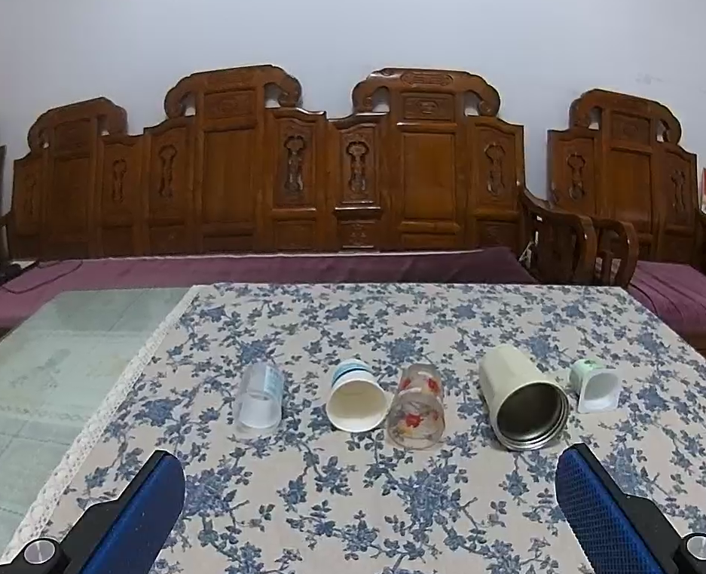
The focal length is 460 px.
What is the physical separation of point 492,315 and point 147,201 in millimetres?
1374

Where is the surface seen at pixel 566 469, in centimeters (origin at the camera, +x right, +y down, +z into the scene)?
(5.5, 4.6, 10.3)

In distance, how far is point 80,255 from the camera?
1.67m

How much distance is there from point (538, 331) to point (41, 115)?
6.726 feet

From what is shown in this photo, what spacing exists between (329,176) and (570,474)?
1.57 meters

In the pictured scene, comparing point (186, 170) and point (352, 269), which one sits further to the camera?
point (186, 170)

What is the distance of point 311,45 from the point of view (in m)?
1.53

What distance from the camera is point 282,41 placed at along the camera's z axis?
152.8cm

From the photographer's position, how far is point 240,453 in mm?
493

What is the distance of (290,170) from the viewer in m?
1.61

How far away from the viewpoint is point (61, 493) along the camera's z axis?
406 mm

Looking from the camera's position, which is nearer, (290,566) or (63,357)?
(290,566)

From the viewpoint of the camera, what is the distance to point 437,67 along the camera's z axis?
1.54 meters

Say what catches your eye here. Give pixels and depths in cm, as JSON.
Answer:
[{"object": "floral tablecloth", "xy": [373, 548], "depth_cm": 37.2}]

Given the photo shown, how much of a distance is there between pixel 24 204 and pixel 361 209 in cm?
147.6

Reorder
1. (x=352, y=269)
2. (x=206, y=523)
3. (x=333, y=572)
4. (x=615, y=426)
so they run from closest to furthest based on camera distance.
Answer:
1. (x=333, y=572)
2. (x=206, y=523)
3. (x=615, y=426)
4. (x=352, y=269)

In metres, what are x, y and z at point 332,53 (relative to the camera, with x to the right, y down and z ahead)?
(-0.080, -0.852, 1.537)

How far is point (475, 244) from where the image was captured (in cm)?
161.5
